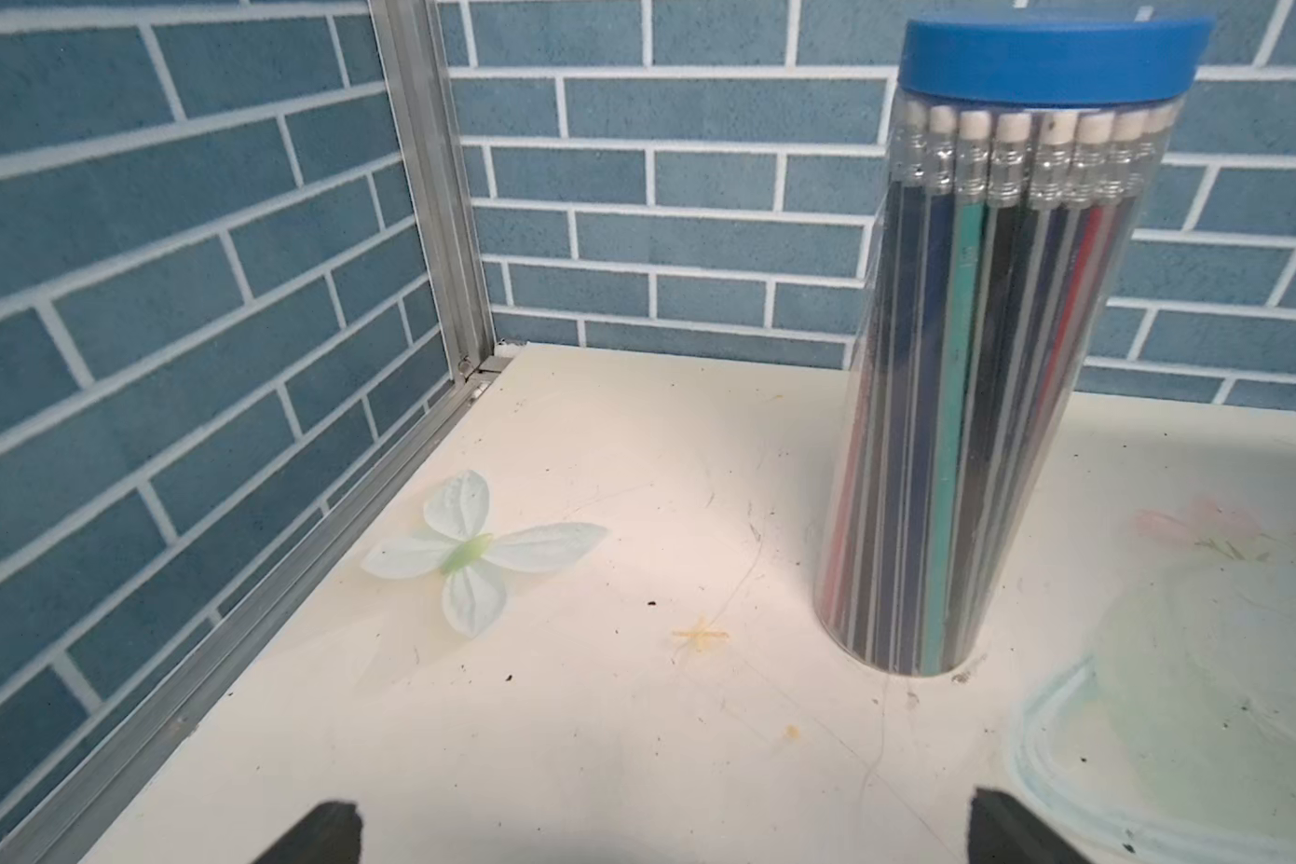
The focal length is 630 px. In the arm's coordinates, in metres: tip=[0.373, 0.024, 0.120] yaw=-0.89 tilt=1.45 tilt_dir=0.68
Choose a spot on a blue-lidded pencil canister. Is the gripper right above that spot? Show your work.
Blue-lidded pencil canister: pixel (1037, 109)
Going straight down, the gripper lands: below the image
Offset right in the image ≈ 0.085 m
Offset up in the image ≈ 0.106 m
Image right, in the arm's axes = (cos(yaw), sin(yaw)) = (cos(-0.89), sin(-0.89)) = (0.629, -0.777)
Image up, in the arm's axes = (-sin(yaw), cos(yaw)) = (0.777, 0.629)
Move = offset right × image right + offset up × image up = 0.085 × (0.629, -0.777) + 0.106 × (0.777, 0.629) = (0.136, 0.001) m
Target = tip + move = (0.373, 0.024) + (0.136, 0.001) = (0.509, 0.025) m
Length of the move = √(0.136² + 0.001²) = 0.136 m
Lined up (within 0.02 m)? 0.136 ≥ 0.02, so no
